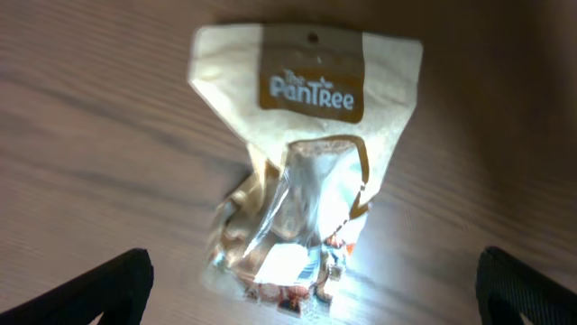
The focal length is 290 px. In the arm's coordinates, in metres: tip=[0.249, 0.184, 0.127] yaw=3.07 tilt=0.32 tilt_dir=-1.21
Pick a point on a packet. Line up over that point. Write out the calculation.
Packet: at (307, 86)
Where the gripper would land: (311, 185)
Error right in the picture ≈ -0.003 m
Error up in the picture ≈ 0.066 m
Picture right, in the arm's axes = (cos(yaw), sin(yaw)) = (cos(3.07), sin(3.07)) = (-0.997, 0.072)
Picture up, in the arm's axes = (-sin(yaw), cos(yaw)) = (-0.072, -0.997)
Move = error right · picture right + error up · picture up = -0.003 · (-0.997, 0.072) + 0.066 · (-0.072, -0.997) = (-0.002, -0.066) m
Target = tip + move = (0.249, 0.184) + (-0.002, -0.066) = (0.247, 0.118) m
Length of the move = √((-0.002)² + (-0.066)²) = 0.066 m
Lined up before the move (within 0.02 m)? 0.066 ≥ 0.02, so no
